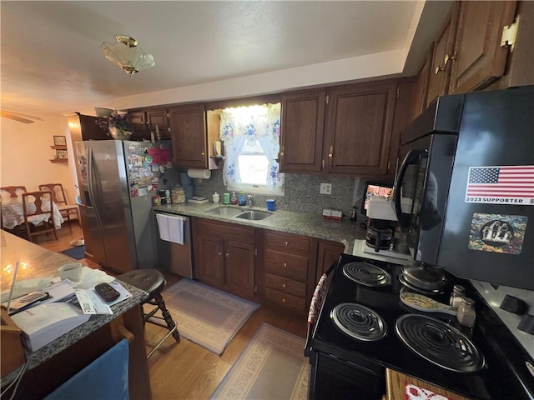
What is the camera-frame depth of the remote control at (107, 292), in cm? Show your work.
Edges: (98, 284), (115, 300)
Real size parallel to the image plane ≈ 10.2 cm
Size in pixels = √((115 − 98)² + (300 − 284)²) = 23 px
Focal length ≈ 220 px
Depth = focal length × real size / size in pixels = 220 × 10.2 / 23 = 97.6 cm
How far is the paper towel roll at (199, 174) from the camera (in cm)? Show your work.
Edges: (187, 173), (211, 174)
Real size parallel to the image plane ≈ 30.3 cm
Size in pixels = √((211 − 187)² + (174 − 173)²) = 24 px
Depth = focal length × real size / size in pixels = 220 × 30.3 / 24 = 277.8 cm
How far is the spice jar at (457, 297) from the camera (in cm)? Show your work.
Edges: (460, 285), (453, 307)
Real size parallel to the image plane ≈ 9.6 cm
Size in pixels = √((460 − 453)² + (307 − 285)²) = 23 px
Depth = focal length × real size / size in pixels = 220 × 9.6 / 23 = 91.8 cm
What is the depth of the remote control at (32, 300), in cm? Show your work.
Edges: (9, 306), (47, 292)
Real size parallel to the image plane ≈ 15.5 cm
Size in pixels = √((47 − 9)² + (306 − 292)²) = 40 px
Depth = focal length × real size / size in pixels = 220 × 15.5 / 40 = 85.2 cm
